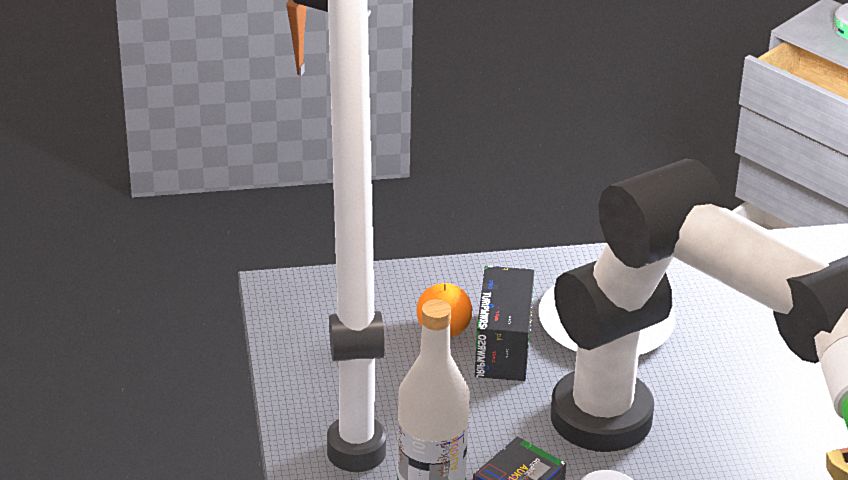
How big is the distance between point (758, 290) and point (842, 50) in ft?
4.69

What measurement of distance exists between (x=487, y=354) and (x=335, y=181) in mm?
385

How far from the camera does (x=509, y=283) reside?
2.49 meters

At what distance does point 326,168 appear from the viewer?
3989 mm

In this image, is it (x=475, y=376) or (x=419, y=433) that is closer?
(x=419, y=433)

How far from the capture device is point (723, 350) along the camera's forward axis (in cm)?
252.0

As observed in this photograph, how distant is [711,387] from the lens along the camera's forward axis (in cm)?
246.3

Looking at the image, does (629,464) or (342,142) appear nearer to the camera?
(342,142)

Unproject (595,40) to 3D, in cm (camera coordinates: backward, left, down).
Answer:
(-447.7, -37.9, -44.1)

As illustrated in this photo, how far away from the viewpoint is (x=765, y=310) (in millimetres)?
2586

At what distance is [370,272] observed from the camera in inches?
86.90

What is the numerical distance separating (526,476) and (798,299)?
0.40 metres

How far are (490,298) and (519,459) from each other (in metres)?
0.24

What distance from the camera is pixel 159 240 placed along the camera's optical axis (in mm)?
3853

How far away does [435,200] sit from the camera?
3977 mm

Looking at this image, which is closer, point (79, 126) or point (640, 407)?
point (640, 407)

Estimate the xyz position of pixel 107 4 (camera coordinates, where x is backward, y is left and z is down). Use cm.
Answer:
(-456.0, 71.3, -53.0)

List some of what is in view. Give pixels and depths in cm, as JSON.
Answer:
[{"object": "box", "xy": [504, 323], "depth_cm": 243.1}]
